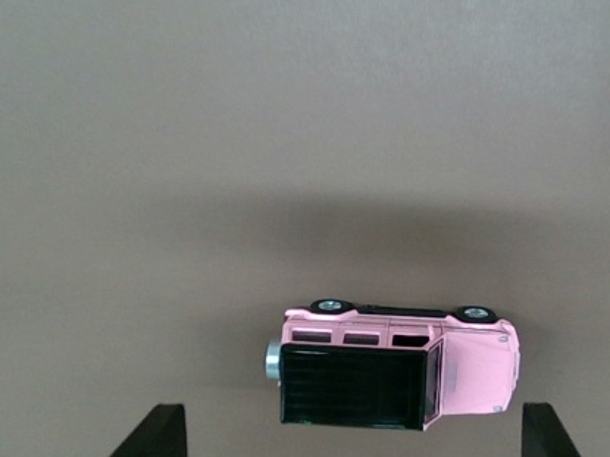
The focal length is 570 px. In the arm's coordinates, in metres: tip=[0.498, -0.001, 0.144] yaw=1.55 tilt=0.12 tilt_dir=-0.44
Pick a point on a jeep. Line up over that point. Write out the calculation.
Jeep: at (463, 357)
Going straight down, the gripper lands at: (386, 257)
Error right in the image ≈ 0.040 m
Error up in the image ≈ -0.044 m
Image right, in the arm's axes = (cos(yaw), sin(yaw)) = (cos(1.55), sin(1.55)) = (0.021, 1.000)
Image up, in the arm's axes = (-sin(yaw), cos(yaw)) = (-1.000, 0.021)
Move = error right × image right + error up × image up = 0.040 × (0.021, 1.000) + (-0.044) × (-1.000, 0.021) = (0.045, 0.039) m
New position = tip + move = (0.498, -0.001) + (0.045, 0.039) = (0.543, 0.038) m
Distance to move = √(0.045² + 0.039²) = 0.060 m
Lined up before moving (within 0.02 m)? 0.060 ≥ 0.02, so no
